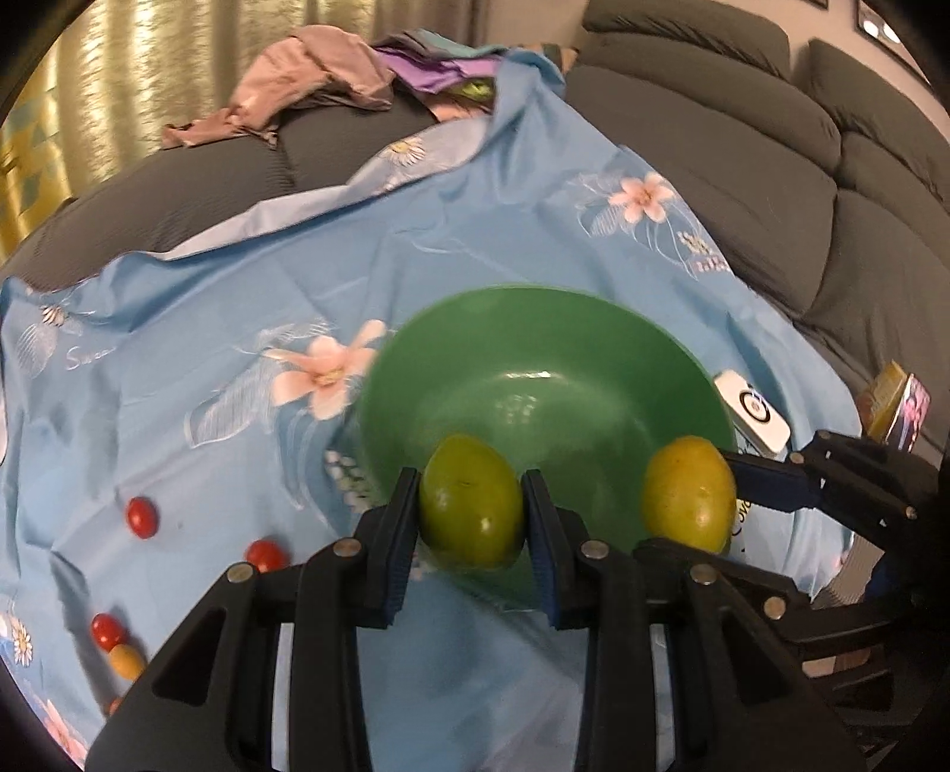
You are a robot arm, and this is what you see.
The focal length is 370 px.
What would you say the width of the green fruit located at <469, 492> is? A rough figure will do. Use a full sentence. The estimated width of the green fruit located at <469, 492> is 3 centimeters.
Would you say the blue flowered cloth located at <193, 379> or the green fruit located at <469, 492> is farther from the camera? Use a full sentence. Measured from the camera, the farther of the blue flowered cloth located at <193, 379> and the green fruit located at <469, 492> is the blue flowered cloth.
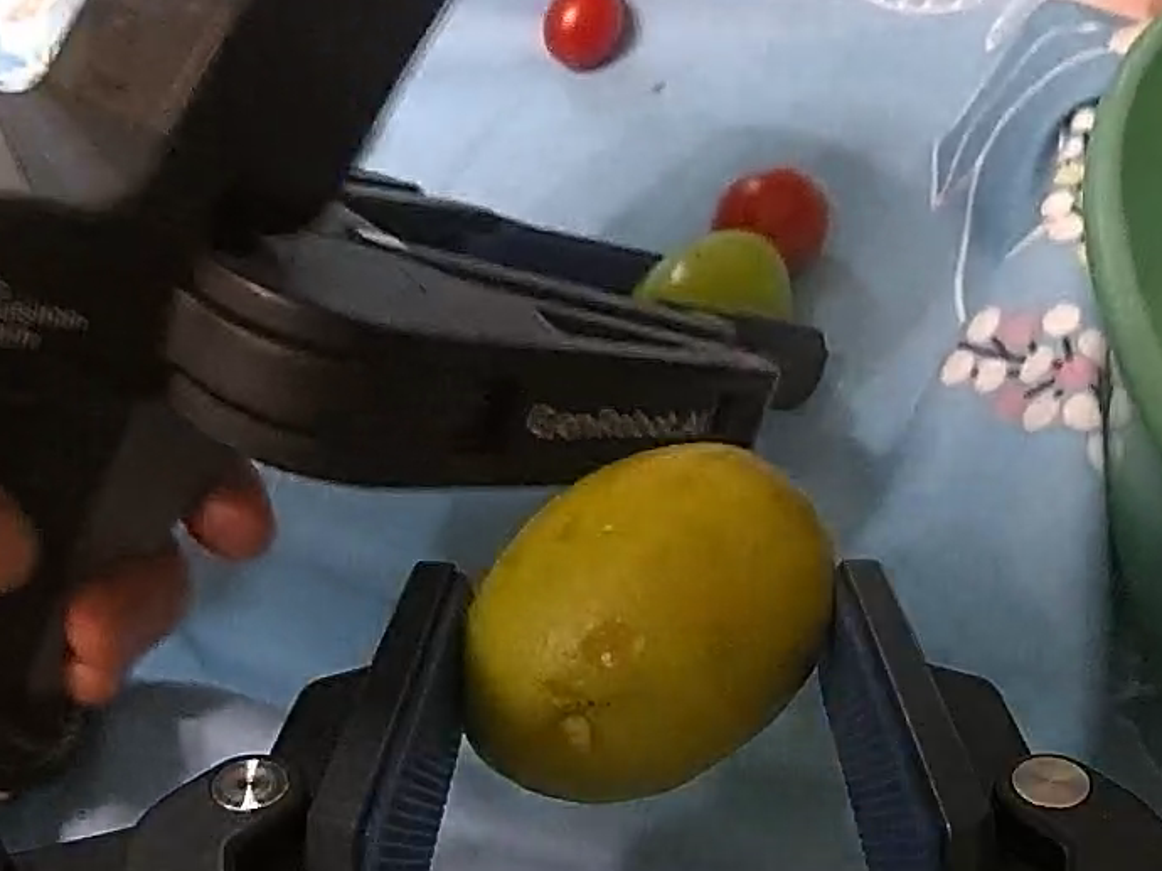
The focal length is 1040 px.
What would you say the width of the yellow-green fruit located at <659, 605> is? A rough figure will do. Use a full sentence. The estimated width of the yellow-green fruit located at <659, 605> is 4 centimeters.
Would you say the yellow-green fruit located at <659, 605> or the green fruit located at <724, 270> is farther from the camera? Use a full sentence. Measured from the camera, the farther of the yellow-green fruit located at <659, 605> and the green fruit located at <724, 270> is the green fruit.
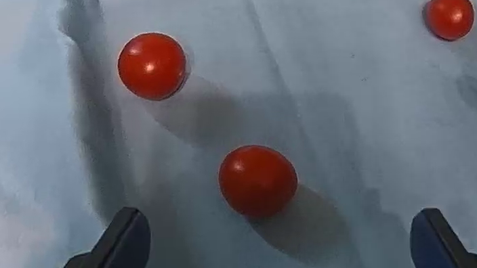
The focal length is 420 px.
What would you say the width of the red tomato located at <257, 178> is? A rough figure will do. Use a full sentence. The estimated width of the red tomato located at <257, 178> is 3 centimeters.
